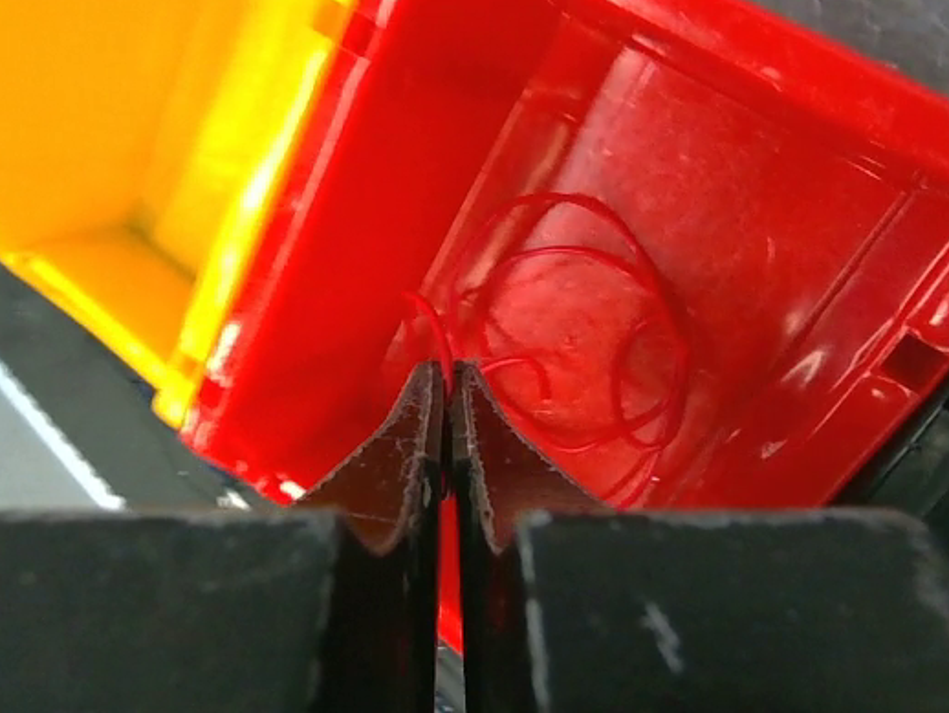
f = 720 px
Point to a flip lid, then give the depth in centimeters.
This image doesn't seem to have a flip lid in it.

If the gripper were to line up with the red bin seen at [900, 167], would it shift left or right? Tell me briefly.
The red bin seen at [900, 167]? right.

